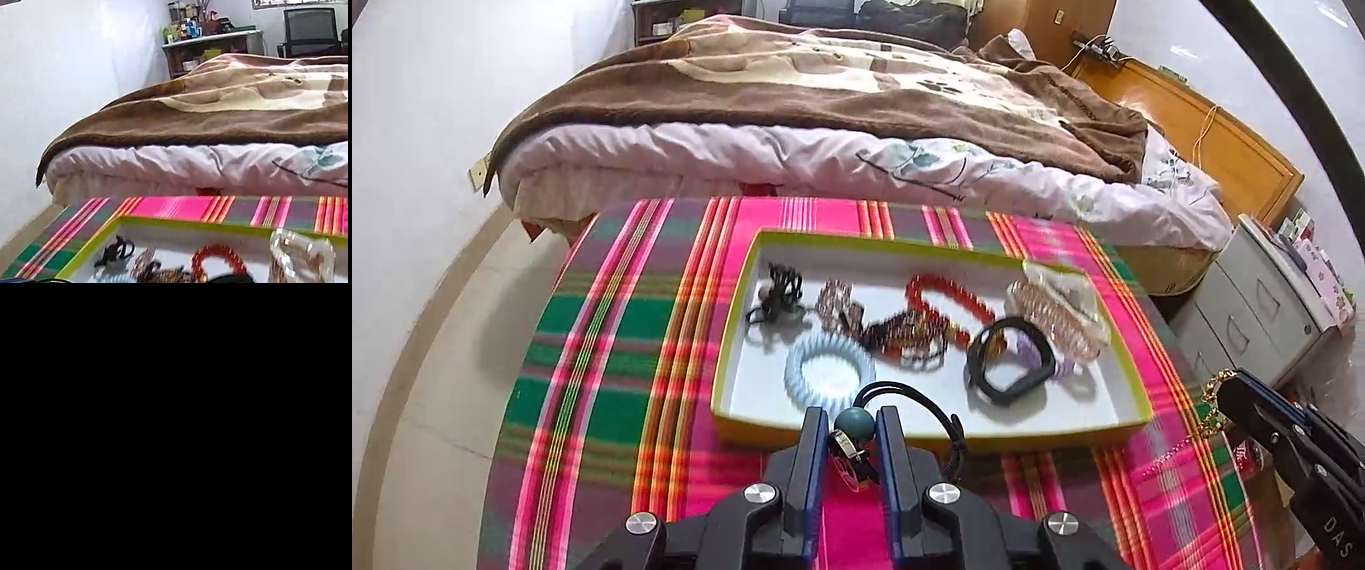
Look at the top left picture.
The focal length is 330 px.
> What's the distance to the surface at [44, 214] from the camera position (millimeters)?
That's 1618 millimeters.
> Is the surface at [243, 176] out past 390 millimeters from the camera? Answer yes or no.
Yes
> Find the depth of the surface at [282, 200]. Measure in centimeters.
The depth is 39.6 centimeters.
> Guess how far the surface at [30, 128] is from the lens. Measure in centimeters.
Around 160.2 centimeters.
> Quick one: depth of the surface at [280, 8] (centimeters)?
That's 262.1 centimeters.
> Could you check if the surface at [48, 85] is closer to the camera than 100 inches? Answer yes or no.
Yes
